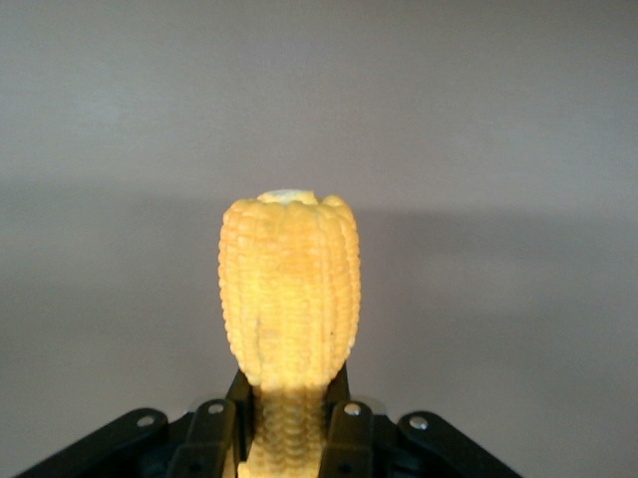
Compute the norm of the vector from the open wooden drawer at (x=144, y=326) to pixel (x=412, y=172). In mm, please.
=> no open wooden drawer visible
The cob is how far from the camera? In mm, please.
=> 123 millimetres
